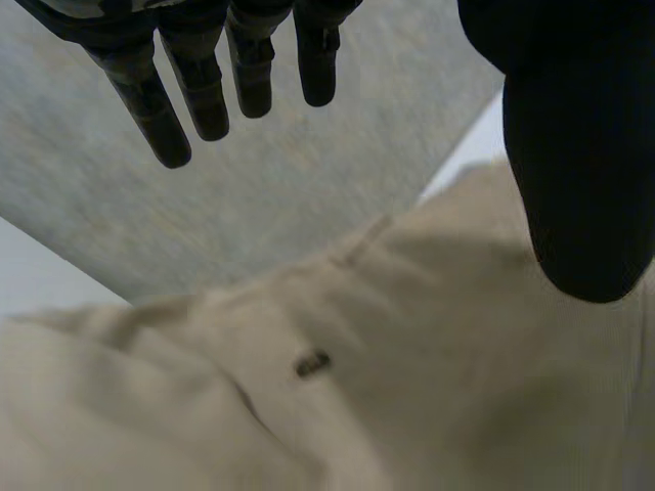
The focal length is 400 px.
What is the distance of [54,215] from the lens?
439mm

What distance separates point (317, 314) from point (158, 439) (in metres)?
0.098

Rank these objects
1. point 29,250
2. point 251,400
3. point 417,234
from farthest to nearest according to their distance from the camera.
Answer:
point 29,250 > point 417,234 > point 251,400

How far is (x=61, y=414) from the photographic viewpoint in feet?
0.424

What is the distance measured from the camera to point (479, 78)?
0.516 metres

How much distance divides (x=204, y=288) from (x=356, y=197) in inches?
8.49

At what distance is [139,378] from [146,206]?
34.8 cm

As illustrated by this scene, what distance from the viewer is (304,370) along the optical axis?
0.170 meters

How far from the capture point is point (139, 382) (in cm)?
14.9

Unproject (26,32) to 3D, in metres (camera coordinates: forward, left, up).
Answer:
(0.415, 0.315, 0.226)

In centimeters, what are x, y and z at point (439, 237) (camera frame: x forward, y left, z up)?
(20.9, -5.8, 0.6)

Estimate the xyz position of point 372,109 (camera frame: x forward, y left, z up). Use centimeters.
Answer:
(49.4, -5.3, 17.1)

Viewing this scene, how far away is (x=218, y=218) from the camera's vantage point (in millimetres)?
473

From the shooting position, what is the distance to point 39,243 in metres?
0.426

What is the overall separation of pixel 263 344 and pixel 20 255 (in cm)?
33.9

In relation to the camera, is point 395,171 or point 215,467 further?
point 395,171

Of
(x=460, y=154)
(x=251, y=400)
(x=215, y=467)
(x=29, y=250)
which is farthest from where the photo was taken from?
(x=460, y=154)

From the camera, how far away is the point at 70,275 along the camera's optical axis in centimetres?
41.8

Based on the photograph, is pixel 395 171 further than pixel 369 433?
Yes

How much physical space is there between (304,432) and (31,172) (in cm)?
45.0

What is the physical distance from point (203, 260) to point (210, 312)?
266mm

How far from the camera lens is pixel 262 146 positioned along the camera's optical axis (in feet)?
1.554
